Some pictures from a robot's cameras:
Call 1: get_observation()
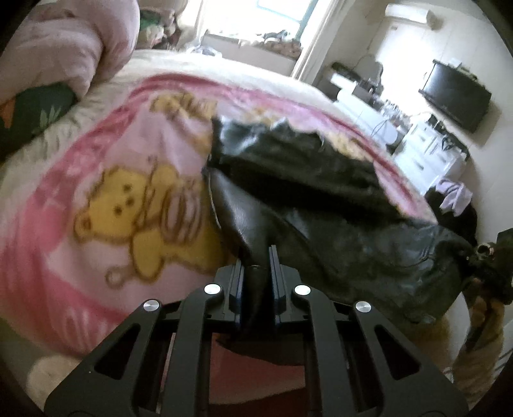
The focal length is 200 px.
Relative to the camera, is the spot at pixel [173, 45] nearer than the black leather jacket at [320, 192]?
no
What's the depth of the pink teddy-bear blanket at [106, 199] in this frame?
around 209 mm
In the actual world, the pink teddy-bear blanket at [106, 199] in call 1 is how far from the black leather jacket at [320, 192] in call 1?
around 334 mm
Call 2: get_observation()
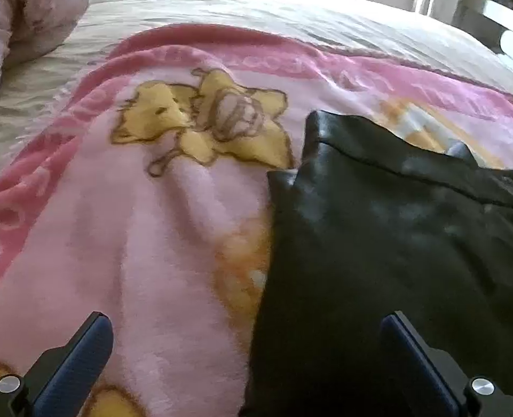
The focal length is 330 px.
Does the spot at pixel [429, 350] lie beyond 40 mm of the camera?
yes
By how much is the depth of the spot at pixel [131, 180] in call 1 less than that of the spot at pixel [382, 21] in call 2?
651 mm
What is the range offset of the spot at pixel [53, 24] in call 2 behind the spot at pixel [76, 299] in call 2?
around 307 mm
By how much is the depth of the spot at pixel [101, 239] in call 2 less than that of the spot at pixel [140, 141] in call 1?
103 mm
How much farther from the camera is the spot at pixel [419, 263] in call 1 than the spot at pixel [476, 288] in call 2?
121 mm
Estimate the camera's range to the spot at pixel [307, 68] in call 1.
around 2281 mm
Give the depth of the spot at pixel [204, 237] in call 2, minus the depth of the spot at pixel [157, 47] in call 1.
-1064 mm
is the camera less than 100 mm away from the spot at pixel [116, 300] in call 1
no
